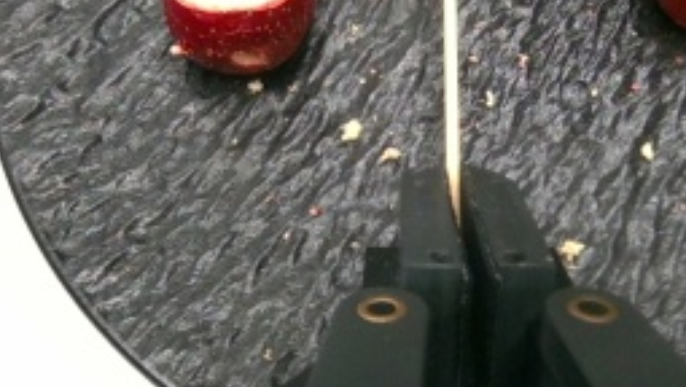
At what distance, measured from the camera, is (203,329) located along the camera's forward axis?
0.106m

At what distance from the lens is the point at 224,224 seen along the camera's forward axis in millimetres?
115

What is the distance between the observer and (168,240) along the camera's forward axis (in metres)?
0.112

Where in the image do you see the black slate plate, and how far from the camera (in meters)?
(90, 194), 0.114 meters

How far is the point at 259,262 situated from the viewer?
0.112 m

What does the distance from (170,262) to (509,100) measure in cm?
7.5

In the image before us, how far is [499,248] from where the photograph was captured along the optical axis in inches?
3.02

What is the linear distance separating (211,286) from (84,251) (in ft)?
0.076

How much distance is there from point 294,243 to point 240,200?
0.014 m

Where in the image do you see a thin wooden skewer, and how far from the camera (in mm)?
(447, 22), 125 mm

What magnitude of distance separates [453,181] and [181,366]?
0.056 metres

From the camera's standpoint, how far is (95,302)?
10.6cm

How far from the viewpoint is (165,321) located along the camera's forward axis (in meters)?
0.106

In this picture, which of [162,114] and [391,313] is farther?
[162,114]

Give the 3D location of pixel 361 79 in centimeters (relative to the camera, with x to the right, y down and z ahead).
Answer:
(0.4, -2.5, 12.5)

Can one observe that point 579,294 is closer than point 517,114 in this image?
Yes

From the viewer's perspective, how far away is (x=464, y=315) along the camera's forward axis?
0.259 ft

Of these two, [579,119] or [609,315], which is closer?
[609,315]

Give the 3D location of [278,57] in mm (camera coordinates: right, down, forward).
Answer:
(-13, -27, 119)
